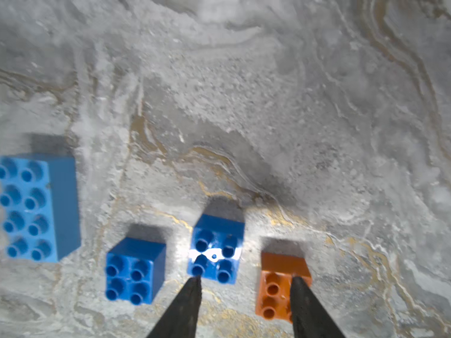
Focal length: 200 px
If something were placed exactly halfway between the blue toy block at (218,233) and the small blue brick at (136,258), would it appear to the left of the blue toy block at (218,233)?
Options: yes | no
yes
To slip past the small blue brick at (136,258) without contact, should the gripper travel along the left or right part of the frame?
Options: right | left
right
